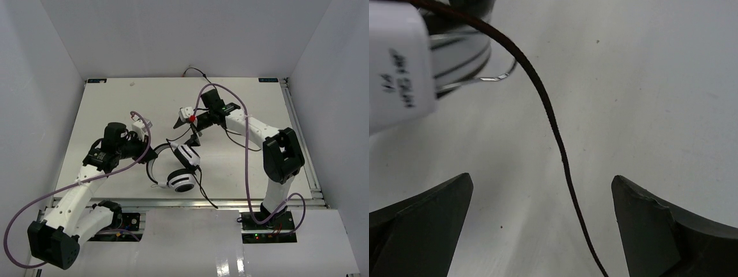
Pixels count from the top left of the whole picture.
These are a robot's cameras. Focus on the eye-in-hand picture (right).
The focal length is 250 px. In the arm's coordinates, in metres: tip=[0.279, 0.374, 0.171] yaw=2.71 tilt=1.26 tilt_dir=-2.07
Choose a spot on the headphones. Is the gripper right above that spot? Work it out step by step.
Headphones: pixel (385, 66)
Where the gripper would land: (520, 213)
Error right in the image ≈ -0.067 m
Error up in the image ≈ 0.021 m
Image right, in the arm's axes = (cos(yaw), sin(yaw)) = (cos(2.71), sin(2.71)) = (-0.908, 0.418)
Image up, in the arm's axes = (-sin(yaw), cos(yaw)) = (-0.418, -0.908)
Move = error right · image right + error up · image up = -0.067 · (-0.908, 0.418) + 0.021 · (-0.418, -0.908) = (0.052, -0.047) m
New position = tip + move = (0.279, 0.374) + (0.052, -0.047) = (0.331, 0.327) m
Length of the move = √(0.052² + (-0.047)²) = 0.070 m
Lined up (within 0.02 m)? 0.070 ≥ 0.02, so no
